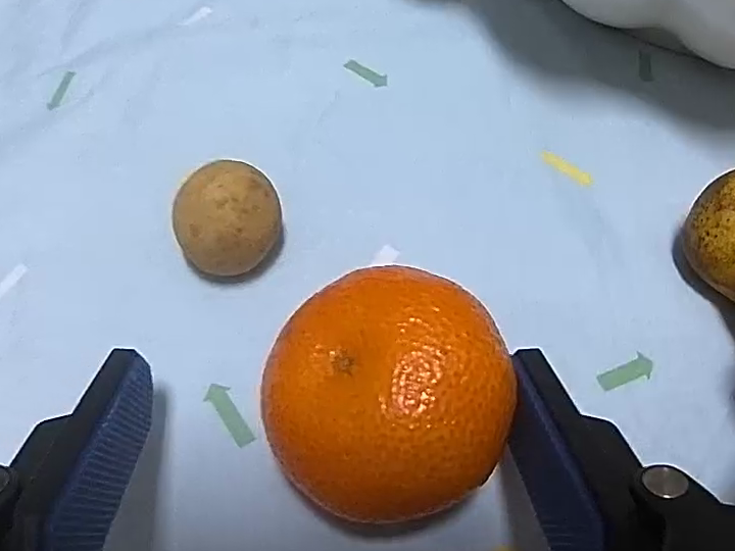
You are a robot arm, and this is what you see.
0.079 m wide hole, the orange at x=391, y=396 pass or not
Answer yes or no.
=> yes
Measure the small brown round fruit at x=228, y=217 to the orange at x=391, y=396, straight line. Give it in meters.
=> That's roughly 0.059 m.
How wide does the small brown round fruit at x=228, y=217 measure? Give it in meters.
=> Around 0.026 m across.
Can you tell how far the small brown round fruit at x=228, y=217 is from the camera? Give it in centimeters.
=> 13.8 cm or so.
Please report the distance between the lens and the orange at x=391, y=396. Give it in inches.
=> About 3.8 in.
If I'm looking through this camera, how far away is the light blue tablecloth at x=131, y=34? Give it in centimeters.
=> 20.8 cm or so.
